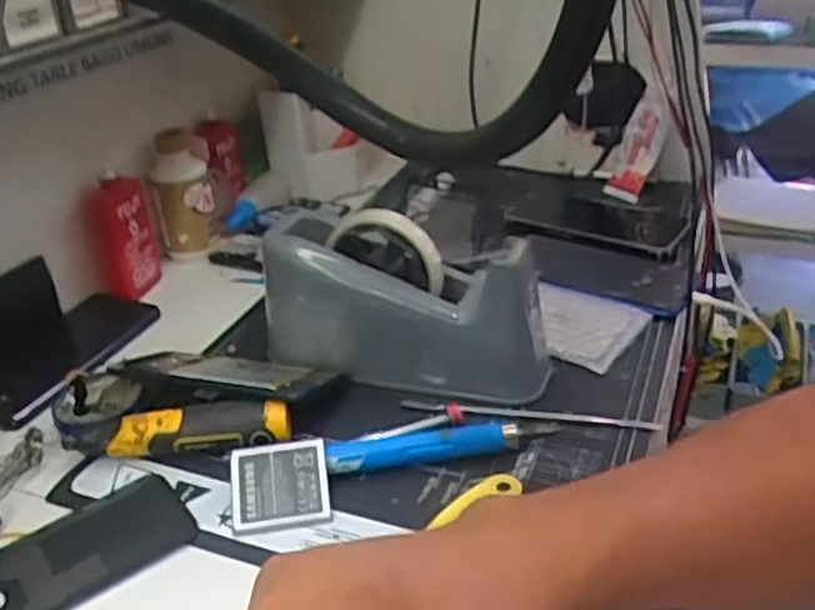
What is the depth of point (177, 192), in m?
0.72
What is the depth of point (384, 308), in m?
0.53
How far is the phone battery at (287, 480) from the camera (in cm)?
46.5
